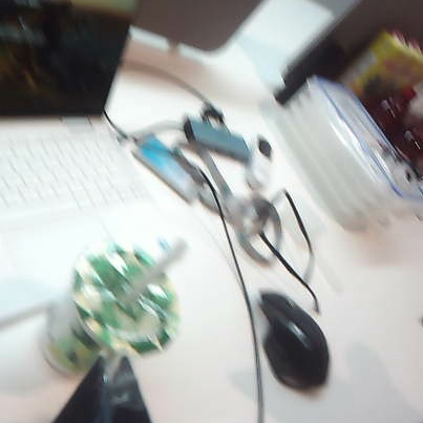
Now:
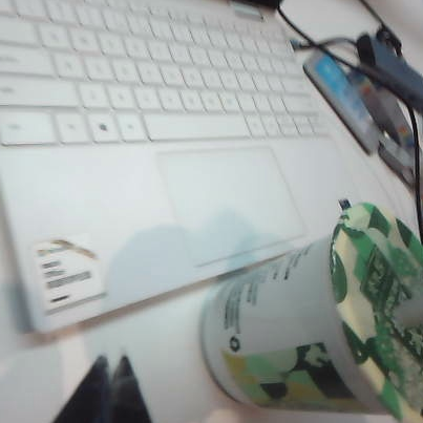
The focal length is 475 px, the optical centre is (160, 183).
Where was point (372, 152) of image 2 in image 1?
[191, 201]
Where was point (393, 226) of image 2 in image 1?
[128, 249]
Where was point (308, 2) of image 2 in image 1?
[136, 102]
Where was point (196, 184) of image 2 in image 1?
[34, 248]
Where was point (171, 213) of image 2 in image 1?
[14, 269]
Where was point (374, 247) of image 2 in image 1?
[109, 263]
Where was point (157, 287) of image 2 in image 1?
[4, 315]
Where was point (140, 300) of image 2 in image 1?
out of view
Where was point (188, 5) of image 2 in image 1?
[26, 130]
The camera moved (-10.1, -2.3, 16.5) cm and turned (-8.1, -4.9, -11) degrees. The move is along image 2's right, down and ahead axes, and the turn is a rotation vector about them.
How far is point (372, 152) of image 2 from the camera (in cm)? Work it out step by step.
Match in image 1: (191, 201)
Lens distortion: small
With the camera's turn undone = (191, 201) rotated by (8.1, 4.9, 11) degrees = (235, 144)
Parallax in x = 235 - 372 = -137 px
Pixels from centre = 235 - 160 = 75 px
Depth = (focal length * move right - pixels from centre * move ahead) / parallax = (475 * (-10.1) - 75 * 16.5) / (-137) = (-4797.5 - 1237.5) / (-137) = -6035 / (-137) = 44.1 cm
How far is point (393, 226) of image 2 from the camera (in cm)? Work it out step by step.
Match in image 1: (128, 249)
Lens distortion: small
With the camera's turn undone = (128, 249) rotated by (8.1, 4.9, 11) degrees = (163, 178)
Parallax in x = 163 - 393 = -230 px
Pixels from centre = 163 - 160 = 3 px
Depth = (focal length * move right - pixels from centre * move ahead) / parallax = (475 * (-10.1) - 3 * 16.5) / (-230) = (-4797.5 - 49.5) / (-230) = -4847 / (-230) = 21.1 cm
